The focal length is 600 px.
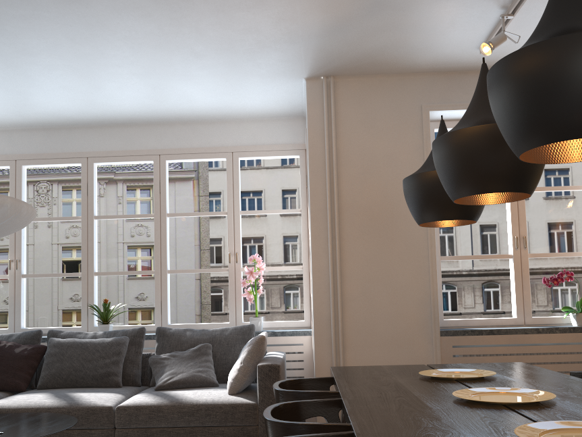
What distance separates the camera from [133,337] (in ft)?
15.8

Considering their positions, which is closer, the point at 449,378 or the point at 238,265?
the point at 449,378

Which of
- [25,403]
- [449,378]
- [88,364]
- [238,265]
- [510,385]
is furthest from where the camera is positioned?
[238,265]

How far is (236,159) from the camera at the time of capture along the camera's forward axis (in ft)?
18.5

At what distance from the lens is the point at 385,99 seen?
15.4 feet

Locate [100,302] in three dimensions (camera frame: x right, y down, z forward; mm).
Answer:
(-19414, 8536, 60252)

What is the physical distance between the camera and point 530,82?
144 centimetres

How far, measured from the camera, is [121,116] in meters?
5.50

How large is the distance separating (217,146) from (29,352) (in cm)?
244

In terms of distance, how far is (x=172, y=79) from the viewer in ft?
15.3

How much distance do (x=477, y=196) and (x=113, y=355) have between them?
329 centimetres

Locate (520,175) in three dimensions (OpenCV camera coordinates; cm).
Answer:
(79, -15, 208)

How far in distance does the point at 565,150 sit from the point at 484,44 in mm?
2183

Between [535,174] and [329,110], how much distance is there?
8.95 ft

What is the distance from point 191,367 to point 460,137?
3.04m

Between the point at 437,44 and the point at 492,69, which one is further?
the point at 437,44

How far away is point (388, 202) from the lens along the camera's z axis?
458 cm

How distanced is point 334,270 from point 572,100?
10.5 feet

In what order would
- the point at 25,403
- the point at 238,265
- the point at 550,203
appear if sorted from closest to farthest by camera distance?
1. the point at 25,403
2. the point at 238,265
3. the point at 550,203

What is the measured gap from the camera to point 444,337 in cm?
442

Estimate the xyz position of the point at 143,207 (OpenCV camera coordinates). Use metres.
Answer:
(-15.14, -1.16, 61.43)

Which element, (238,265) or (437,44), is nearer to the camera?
(437,44)

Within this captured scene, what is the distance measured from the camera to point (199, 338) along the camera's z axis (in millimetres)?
4773
